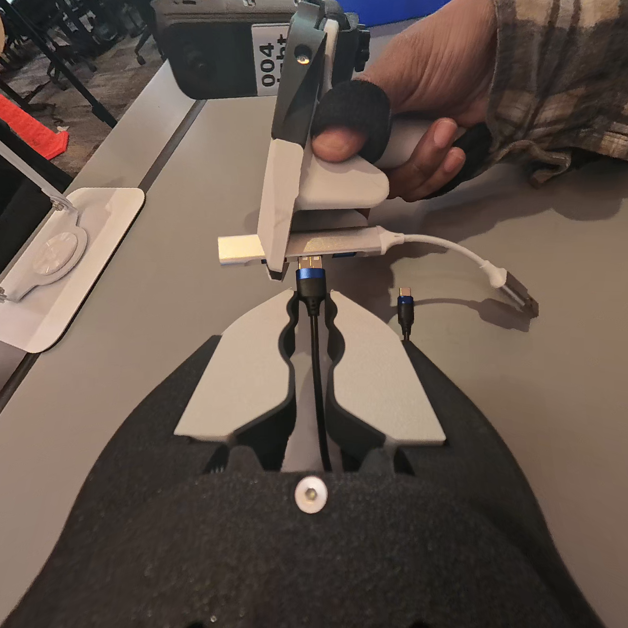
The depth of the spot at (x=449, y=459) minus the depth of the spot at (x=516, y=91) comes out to -0.080 m.
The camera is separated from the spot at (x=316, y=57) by 0.114 m.
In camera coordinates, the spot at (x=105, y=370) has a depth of 0.246 m.
